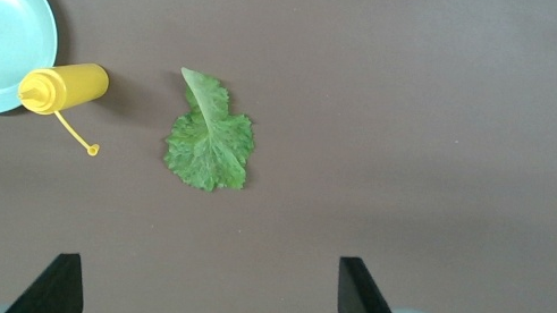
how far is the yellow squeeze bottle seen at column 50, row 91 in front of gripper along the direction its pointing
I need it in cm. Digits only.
27.6
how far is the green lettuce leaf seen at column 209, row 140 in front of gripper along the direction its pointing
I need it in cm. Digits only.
40.2
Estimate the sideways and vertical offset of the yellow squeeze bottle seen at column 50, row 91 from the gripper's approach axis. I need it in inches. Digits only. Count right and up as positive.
[-7.0, 1.7]
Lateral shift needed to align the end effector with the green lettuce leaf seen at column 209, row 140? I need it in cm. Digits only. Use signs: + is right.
-2.9
